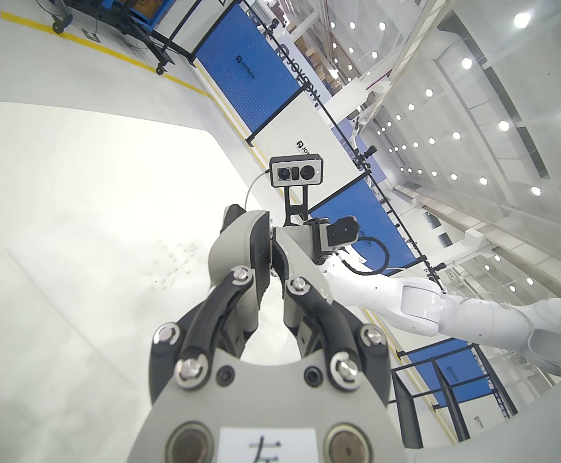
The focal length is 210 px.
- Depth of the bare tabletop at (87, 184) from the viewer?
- Around 0.28 meters
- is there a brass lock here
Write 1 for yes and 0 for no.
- 0
